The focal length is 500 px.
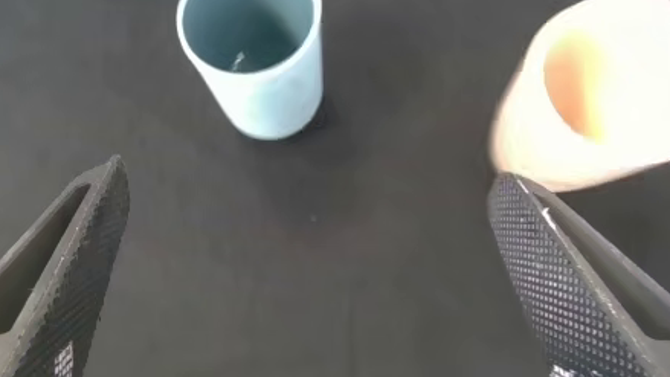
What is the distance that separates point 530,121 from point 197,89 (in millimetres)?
217

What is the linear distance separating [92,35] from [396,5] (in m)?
0.225

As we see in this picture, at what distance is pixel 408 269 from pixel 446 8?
183 mm

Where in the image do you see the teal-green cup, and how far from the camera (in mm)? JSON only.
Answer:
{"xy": [254, 40], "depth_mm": 318}

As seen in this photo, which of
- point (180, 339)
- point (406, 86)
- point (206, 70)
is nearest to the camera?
point (206, 70)

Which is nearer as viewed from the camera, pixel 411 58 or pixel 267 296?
pixel 267 296

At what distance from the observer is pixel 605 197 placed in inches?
12.91

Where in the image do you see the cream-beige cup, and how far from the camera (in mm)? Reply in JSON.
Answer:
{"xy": [621, 86], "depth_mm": 275}

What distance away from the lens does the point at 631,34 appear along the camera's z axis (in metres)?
0.249

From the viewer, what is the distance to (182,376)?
29.9 cm

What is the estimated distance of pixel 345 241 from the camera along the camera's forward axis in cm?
32.0

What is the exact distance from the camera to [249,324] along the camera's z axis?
30.7cm

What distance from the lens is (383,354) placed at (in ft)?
0.997

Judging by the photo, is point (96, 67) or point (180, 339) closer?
point (180, 339)

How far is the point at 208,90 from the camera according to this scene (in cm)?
34.6

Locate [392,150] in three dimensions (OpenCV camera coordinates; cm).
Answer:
(3.7, -2.5, 33.5)

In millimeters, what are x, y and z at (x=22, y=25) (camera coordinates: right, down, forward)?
(-244, -128, 362)

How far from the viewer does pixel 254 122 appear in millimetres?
296

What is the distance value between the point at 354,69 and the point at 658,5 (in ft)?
0.557
